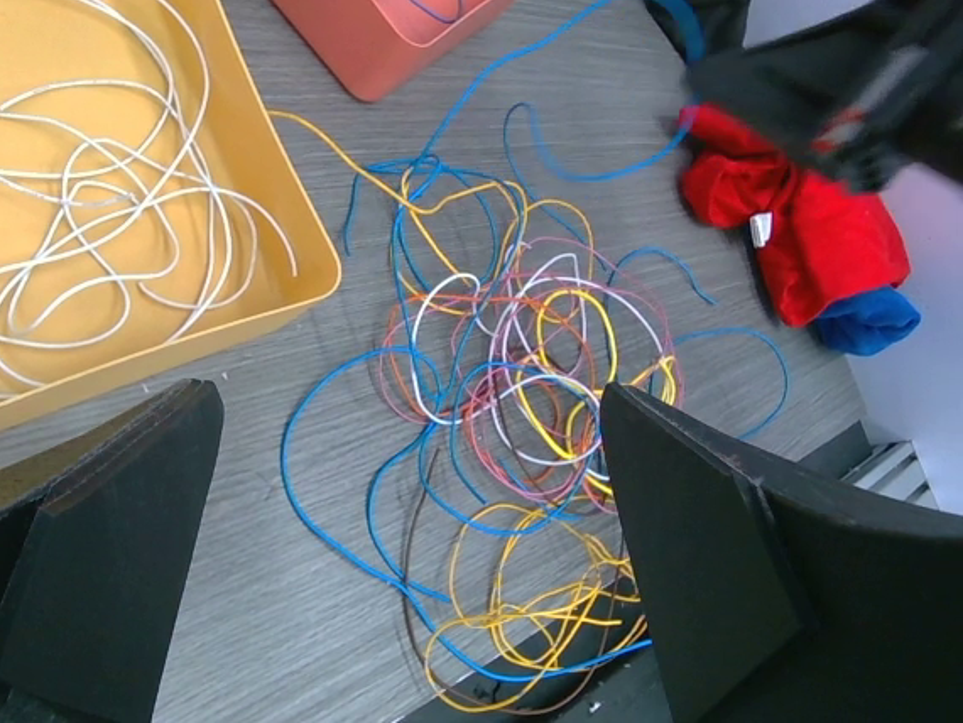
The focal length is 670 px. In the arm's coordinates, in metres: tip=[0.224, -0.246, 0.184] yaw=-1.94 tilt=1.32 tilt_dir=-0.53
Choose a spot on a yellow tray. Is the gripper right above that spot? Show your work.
Yellow tray: at (7, 39)
Going straight down, the gripper lands at: (197, 492)
Offset right in the image ≈ -0.108 m
Offset up in the image ≈ 0.182 m
Image right, in the arm's axes = (cos(yaw), sin(yaw)) = (cos(-1.94), sin(-1.94)) = (-0.361, -0.933)
Image up, in the arm's axes = (-sin(yaw), cos(yaw)) = (0.933, -0.361)
Move = offset right · image right + offset up · image up = -0.108 · (-0.361, -0.933) + 0.182 · (0.933, -0.361) = (0.209, 0.035) m
New position = tip + move = (0.224, -0.246) + (0.209, 0.035) = (0.433, -0.211) m
Length of the move = √(0.209² + 0.035²) = 0.212 m
Lined up (within 0.02 m)? 0.212 ≥ 0.02, so no
